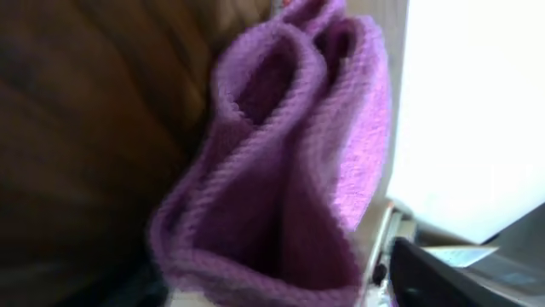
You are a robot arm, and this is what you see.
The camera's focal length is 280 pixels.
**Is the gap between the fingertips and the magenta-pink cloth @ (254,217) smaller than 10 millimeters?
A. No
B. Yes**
A

